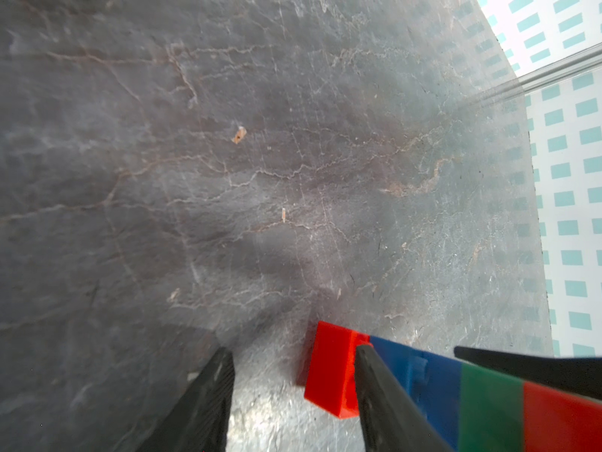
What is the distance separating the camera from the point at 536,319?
456 millimetres

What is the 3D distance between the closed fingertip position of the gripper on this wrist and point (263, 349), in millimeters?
17

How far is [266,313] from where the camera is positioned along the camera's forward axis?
0.364 ft

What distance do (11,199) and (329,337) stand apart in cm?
12.1

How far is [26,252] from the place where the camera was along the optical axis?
6.5 cm

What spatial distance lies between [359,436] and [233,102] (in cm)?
17.5

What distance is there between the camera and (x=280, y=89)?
0.127 m

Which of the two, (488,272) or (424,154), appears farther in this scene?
(488,272)

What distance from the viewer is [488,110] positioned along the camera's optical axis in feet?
1.268

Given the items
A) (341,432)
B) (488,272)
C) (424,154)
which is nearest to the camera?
(341,432)

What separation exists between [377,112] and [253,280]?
146 mm

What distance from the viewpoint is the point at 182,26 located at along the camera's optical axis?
3.79 inches

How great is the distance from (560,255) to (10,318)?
2.702 ft

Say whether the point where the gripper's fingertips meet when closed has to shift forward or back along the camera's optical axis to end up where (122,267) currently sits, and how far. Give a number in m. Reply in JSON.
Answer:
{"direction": "back", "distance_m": 0.018}

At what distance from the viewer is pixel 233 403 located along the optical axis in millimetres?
98

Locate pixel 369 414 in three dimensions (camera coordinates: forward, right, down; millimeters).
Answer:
(79, 21, 54)

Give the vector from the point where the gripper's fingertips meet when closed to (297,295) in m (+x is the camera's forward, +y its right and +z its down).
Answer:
(0.027, 0.002, -0.017)

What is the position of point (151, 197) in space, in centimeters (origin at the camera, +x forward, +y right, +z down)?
(8.5, -5.2, -0.9)

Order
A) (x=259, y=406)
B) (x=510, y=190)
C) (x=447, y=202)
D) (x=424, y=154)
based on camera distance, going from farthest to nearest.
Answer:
(x=510, y=190), (x=447, y=202), (x=424, y=154), (x=259, y=406)

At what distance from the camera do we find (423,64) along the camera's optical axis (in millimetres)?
245

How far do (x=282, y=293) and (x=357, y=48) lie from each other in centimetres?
16.2

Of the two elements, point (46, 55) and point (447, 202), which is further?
point (447, 202)

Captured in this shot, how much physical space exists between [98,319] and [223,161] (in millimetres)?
66

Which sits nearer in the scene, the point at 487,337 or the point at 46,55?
the point at 46,55

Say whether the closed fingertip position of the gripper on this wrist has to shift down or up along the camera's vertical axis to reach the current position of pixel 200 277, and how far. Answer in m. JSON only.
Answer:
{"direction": "up", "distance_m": 0.030}

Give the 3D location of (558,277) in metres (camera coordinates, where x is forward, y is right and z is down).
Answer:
(0.577, 0.561, 0.104)

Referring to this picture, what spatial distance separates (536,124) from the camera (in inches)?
24.58
